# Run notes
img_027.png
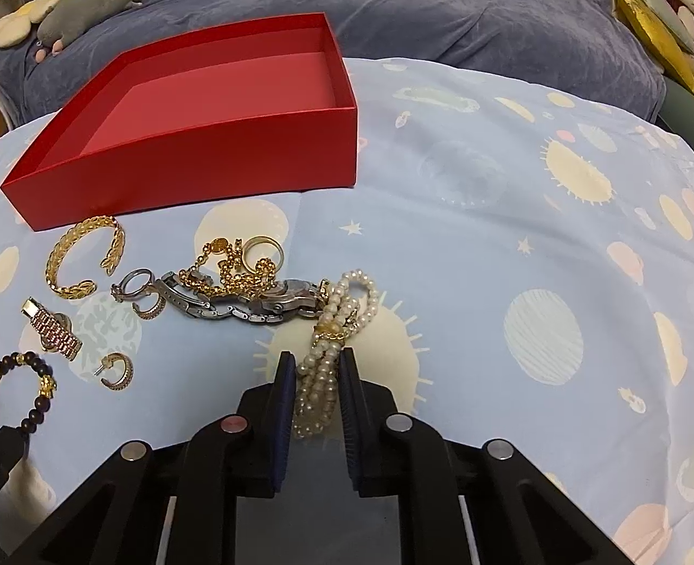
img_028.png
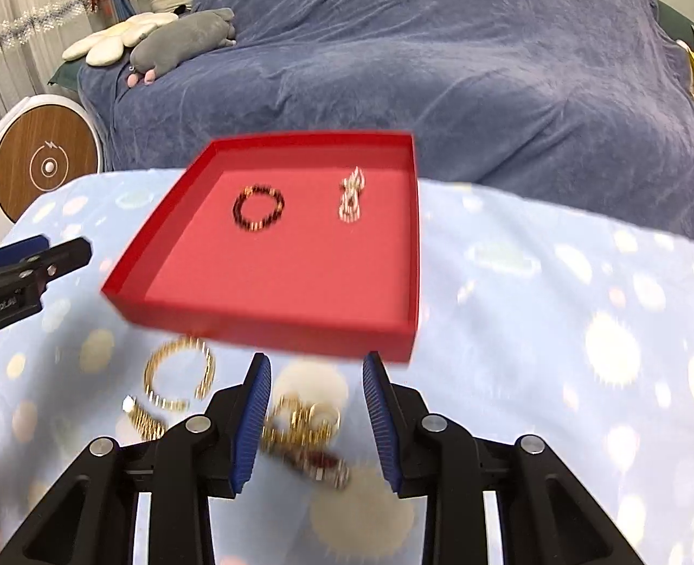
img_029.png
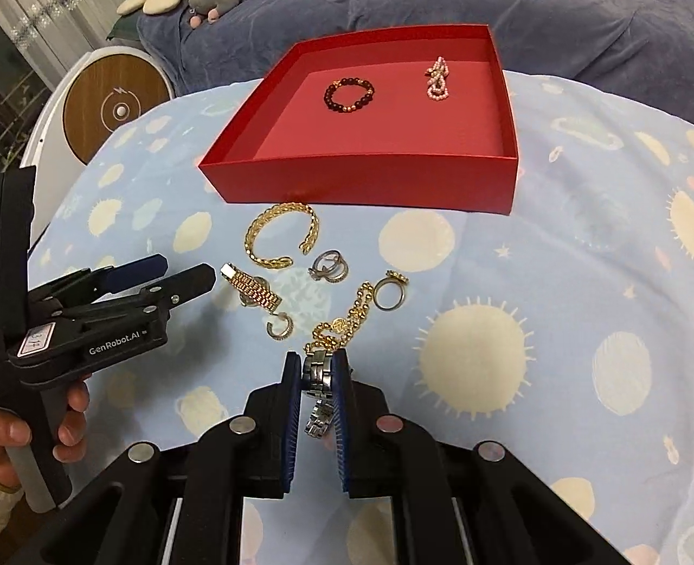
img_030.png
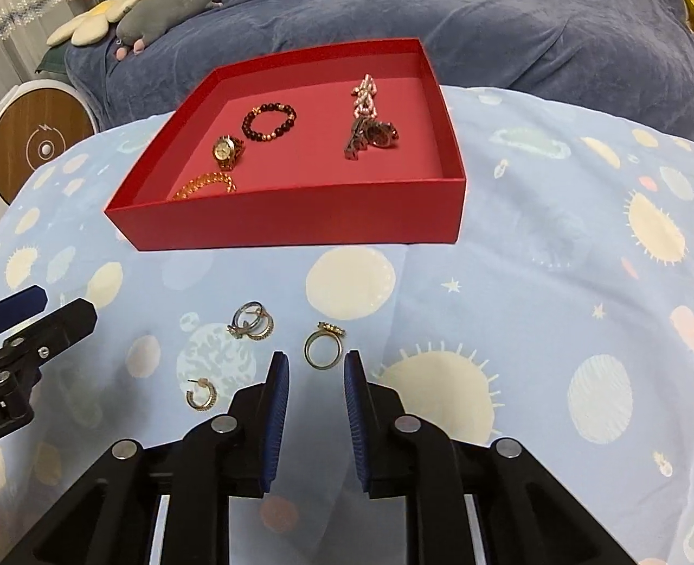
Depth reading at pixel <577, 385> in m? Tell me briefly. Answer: 0.137 m from the camera.
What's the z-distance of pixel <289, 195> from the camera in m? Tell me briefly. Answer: Depth: 0.170 m.
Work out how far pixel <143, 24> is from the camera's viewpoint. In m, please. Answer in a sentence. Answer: I'd estimate 0.705 m.
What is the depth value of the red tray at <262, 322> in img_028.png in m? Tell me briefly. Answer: Approximately 0.200 m.
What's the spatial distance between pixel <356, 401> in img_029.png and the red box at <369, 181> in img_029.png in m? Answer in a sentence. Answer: That's roughly 0.162 m.
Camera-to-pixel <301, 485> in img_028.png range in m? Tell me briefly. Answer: 0.173 m from the camera.
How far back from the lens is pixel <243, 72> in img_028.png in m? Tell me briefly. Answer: 0.754 m from the camera.
